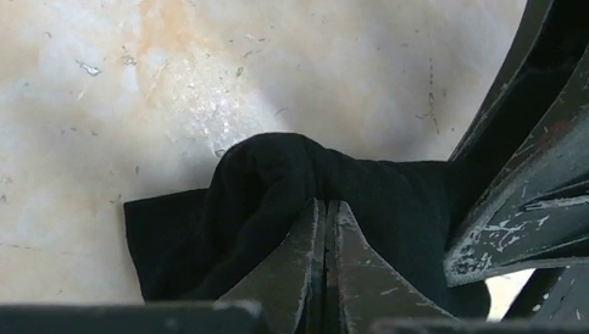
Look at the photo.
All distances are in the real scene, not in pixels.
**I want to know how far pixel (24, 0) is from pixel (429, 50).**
I get 15.0 centimeters.

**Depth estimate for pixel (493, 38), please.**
23.7 centimeters or so.

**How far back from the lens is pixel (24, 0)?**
Depth: 15.2 centimeters.

